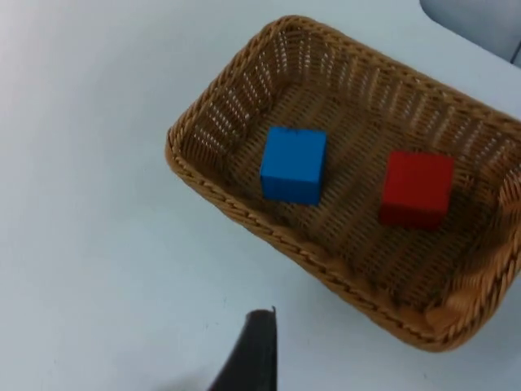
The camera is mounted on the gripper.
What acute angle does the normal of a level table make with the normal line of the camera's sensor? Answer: 25 deg.
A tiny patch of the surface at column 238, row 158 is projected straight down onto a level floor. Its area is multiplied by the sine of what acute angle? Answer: 89 deg.
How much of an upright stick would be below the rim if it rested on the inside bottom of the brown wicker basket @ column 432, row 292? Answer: 5.7 centimeters.
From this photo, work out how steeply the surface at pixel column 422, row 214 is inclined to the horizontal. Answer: 89 deg.
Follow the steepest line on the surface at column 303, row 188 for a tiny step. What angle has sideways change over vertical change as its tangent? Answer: 1 deg.
